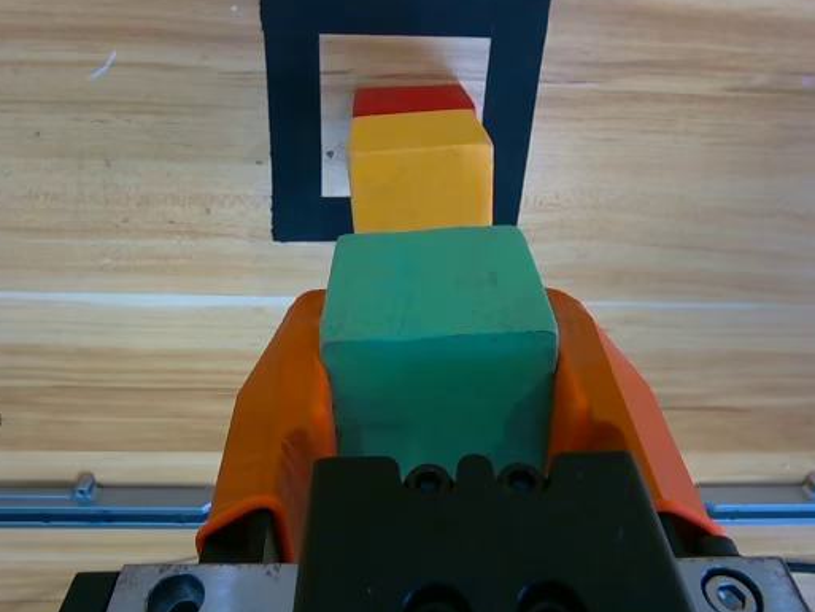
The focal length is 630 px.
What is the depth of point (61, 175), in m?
0.246
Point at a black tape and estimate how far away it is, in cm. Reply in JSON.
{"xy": [305, 2], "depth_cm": 22.0}
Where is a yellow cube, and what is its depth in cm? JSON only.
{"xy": [421, 167], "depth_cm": 16.8}
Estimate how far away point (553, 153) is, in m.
0.250
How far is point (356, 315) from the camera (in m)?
0.115
